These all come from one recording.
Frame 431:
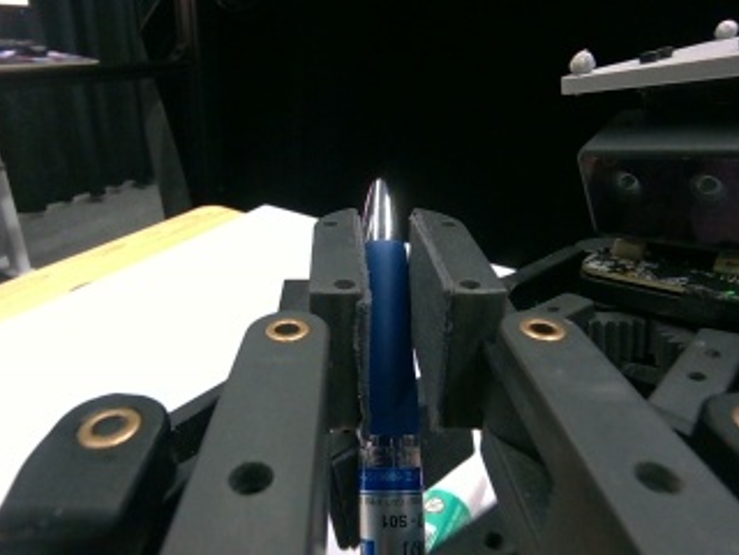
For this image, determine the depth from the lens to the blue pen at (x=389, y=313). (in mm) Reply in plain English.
It's about 94 millimeters away.
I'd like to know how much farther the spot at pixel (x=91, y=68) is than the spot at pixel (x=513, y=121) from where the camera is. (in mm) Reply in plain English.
Something like 260 millimeters.
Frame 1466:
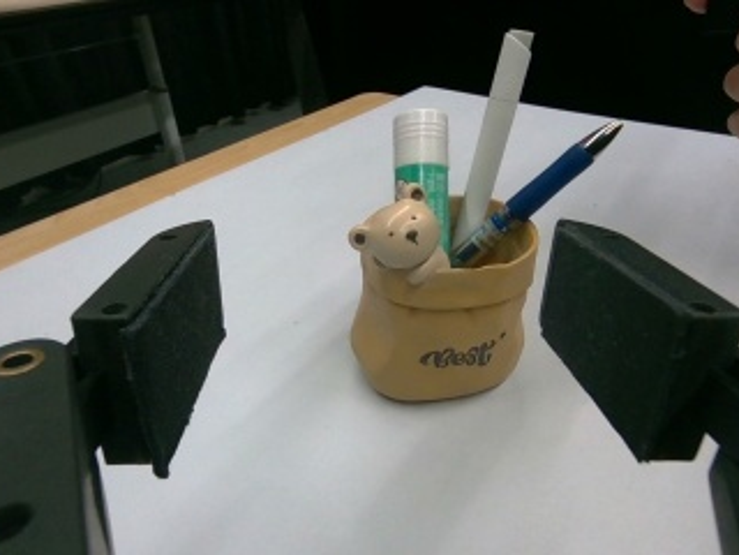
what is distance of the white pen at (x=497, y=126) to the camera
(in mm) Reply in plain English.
Roughly 224 millimeters from the viewpoint.
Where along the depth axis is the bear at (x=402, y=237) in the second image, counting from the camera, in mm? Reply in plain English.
That's 189 millimeters.
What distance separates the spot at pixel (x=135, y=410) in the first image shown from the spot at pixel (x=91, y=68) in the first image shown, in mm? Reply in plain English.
My estimate is 1352 millimeters.
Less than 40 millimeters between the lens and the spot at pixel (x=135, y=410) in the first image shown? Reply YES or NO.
NO
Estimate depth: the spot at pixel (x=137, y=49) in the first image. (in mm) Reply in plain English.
The camera is 2304 millimeters from the spot at pixel (x=137, y=49) in the first image.
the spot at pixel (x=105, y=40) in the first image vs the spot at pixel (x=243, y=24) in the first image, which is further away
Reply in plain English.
I think the spot at pixel (x=105, y=40) in the first image.
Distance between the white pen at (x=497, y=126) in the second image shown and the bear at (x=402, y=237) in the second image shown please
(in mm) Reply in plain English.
Somewhere around 76 millimeters.
